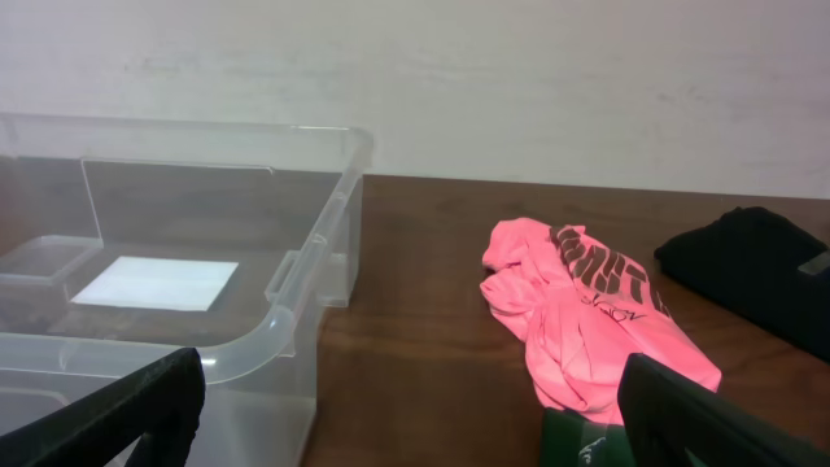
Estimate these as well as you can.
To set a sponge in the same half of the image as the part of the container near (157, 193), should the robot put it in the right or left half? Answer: left
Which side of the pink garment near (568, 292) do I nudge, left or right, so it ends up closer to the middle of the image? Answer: right
